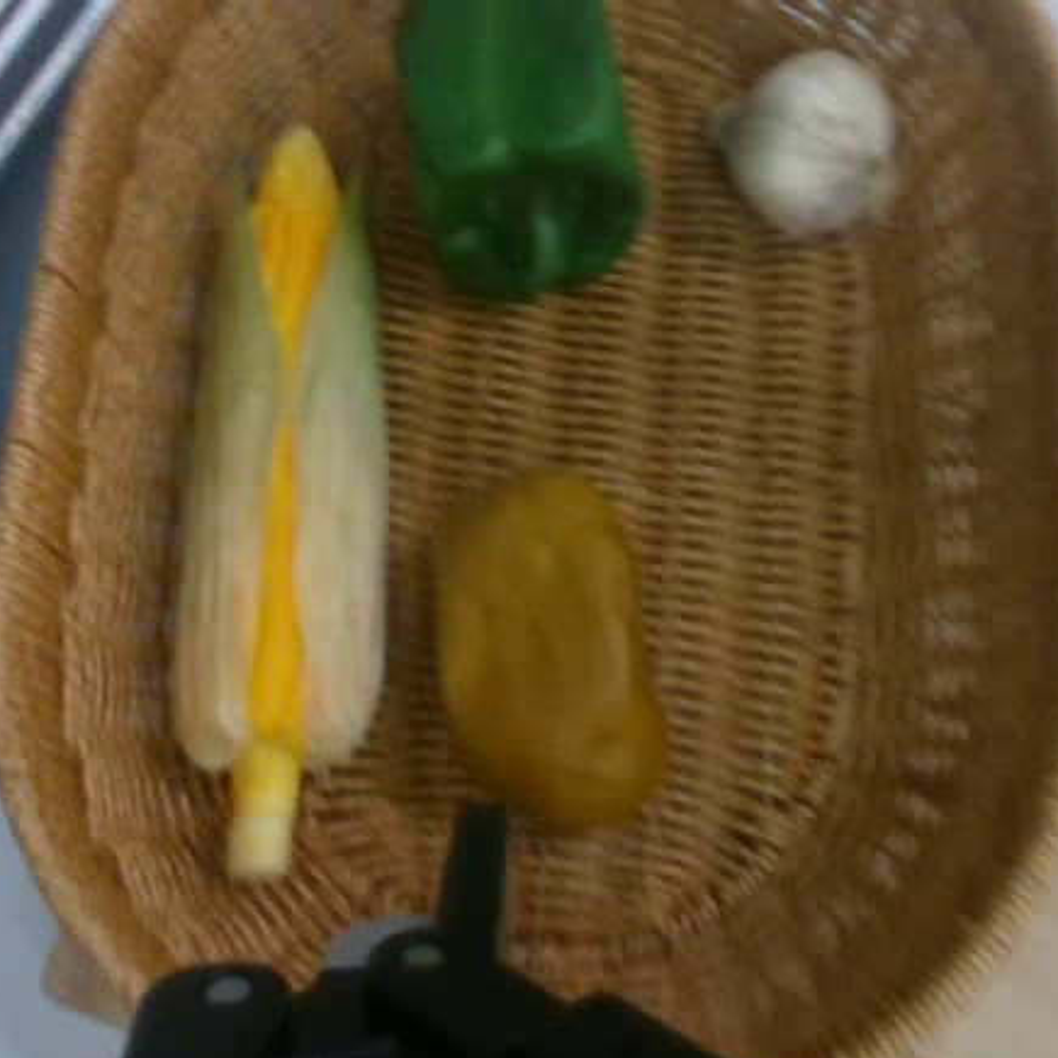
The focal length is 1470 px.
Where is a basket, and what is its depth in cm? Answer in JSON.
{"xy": [998, 439], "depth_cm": 38.1}
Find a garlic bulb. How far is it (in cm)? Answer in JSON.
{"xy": [808, 137], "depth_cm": 40.2}
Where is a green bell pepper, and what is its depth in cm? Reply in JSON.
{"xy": [516, 134], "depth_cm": 38.4}
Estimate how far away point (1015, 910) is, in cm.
32.5
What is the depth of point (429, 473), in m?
0.425
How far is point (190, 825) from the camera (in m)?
0.388
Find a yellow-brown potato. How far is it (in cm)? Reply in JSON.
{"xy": [548, 643], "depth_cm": 36.1}
